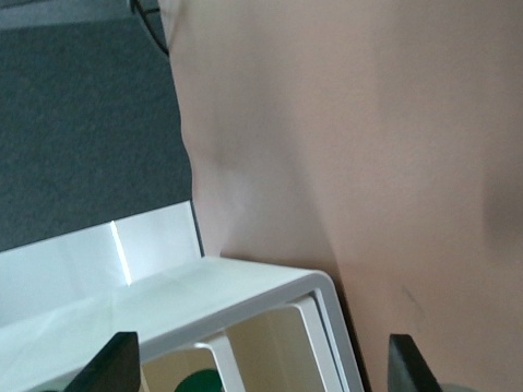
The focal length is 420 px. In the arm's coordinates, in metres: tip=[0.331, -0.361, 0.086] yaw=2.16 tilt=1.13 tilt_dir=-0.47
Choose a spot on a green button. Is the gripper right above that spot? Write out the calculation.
Green button: pixel (201, 388)
Where the gripper would land: (439, 276)
Gap right in the picture ≈ -0.099 m
Gap up in the picture ≈ -0.139 m
Picture right, in the arm's axes = (cos(yaw), sin(yaw)) = (cos(2.16), sin(2.16)) = (-0.556, 0.831)
Picture up, in the arm's axes = (-sin(yaw), cos(yaw)) = (-0.831, -0.556)
Move = gap right × picture right + gap up × picture up = -0.099 × (-0.556, 0.831) + (-0.139) × (-0.831, -0.556) = (0.171, -0.005) m
Target = tip + move = (0.331, -0.361) + (0.171, -0.005) = (0.502, -0.366) m
Distance to move = √(0.171² + (-0.005)²) = 0.171 m
Lined up (within 0.02 m)? 0.171 ≥ 0.02, so no
